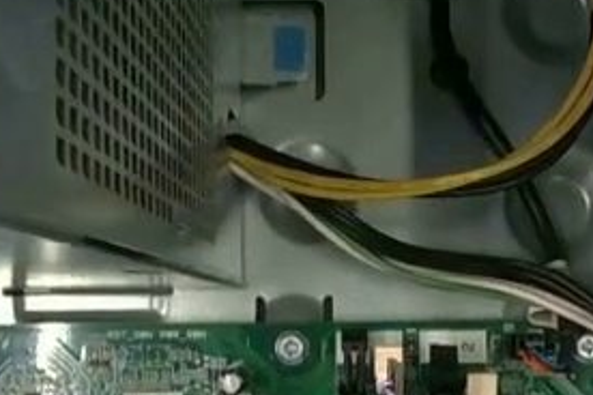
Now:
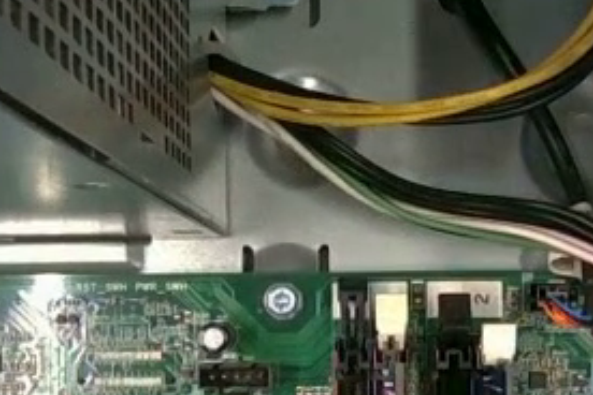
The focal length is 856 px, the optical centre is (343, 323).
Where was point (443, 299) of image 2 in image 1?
[434, 348]
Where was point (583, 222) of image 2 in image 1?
[558, 279]
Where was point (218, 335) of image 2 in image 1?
[234, 380]
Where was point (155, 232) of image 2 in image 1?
[177, 285]
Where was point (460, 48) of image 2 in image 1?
[450, 117]
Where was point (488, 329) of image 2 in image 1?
[472, 378]
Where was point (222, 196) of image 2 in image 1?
[237, 252]
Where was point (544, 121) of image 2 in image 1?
[524, 186]
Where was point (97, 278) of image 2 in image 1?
[126, 326]
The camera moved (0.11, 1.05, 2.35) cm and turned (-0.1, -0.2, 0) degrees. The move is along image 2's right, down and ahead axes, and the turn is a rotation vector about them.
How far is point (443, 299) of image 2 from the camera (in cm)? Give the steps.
In image 1: (434, 348)
Lens distortion: small
Corrected for the turn = (434, 348) rotated by (0.1, 0.2, 0) degrees = (437, 347)
Shift in y = 347 - 299 = 48 px
Pixels from centre = 347 - 323 = 24 px
Depth = (focal length * move down - pixels from centre * move ahead) / shift = (856 * 1.05 - 24 * 2.35) / 48 = (898.8 - 56.4) / 48 = 842.4 / 48 = 17.6 cm
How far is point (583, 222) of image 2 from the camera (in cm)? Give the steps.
In image 1: (558, 279)
Lens distortion: small
Corrected for the turn = (558, 279) rotated by (0.1, 0.2, 0) degrees = (561, 277)
Shift in y = 277 - 222 = 55 px
Pixels from centre = 277 - 323 = -46 px
Depth = (focal length * move down - pixels from centre * move ahead) / shift = (856 * 1.05 - (-46) * 2.35) / 55 = (898.8 - (-108.1)) / 55 = 1006.9 / 55 = 18.3 cm
